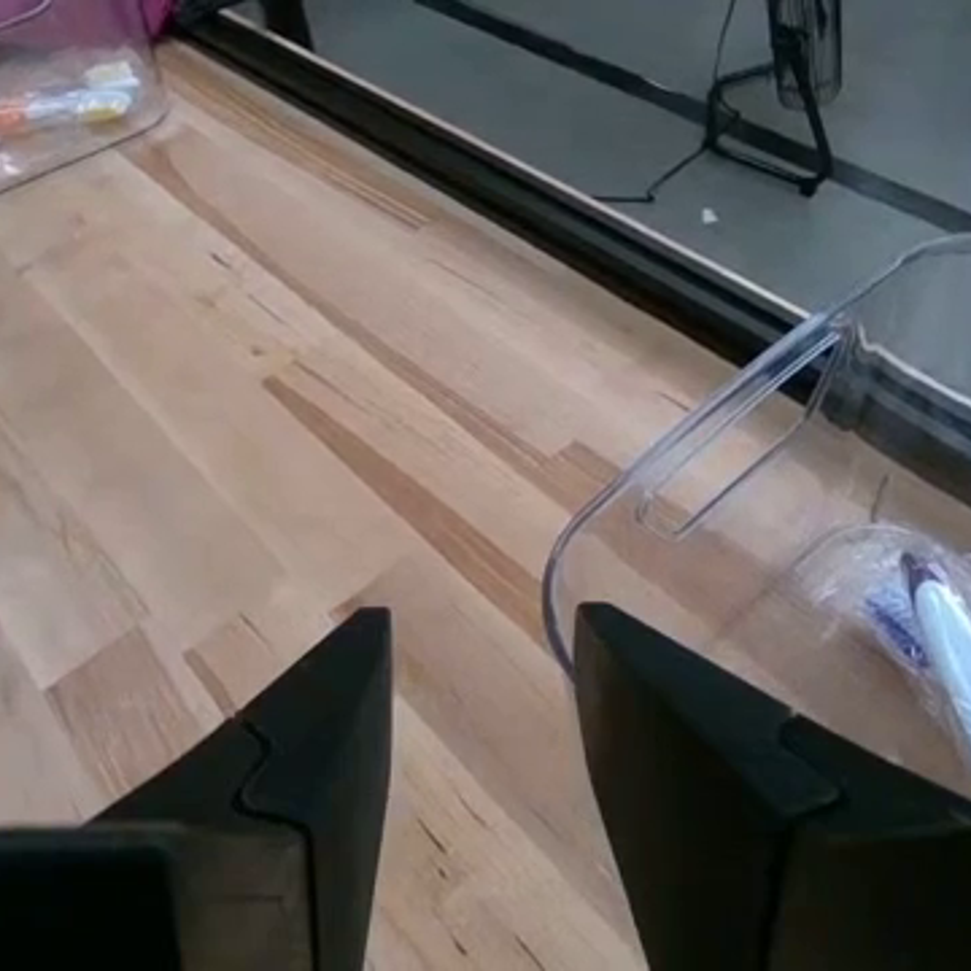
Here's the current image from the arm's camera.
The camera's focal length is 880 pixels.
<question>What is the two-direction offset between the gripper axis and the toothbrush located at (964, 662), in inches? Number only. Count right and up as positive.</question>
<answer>[5.2, -2.6]</answer>
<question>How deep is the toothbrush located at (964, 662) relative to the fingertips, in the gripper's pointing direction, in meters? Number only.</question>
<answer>0.098</answer>
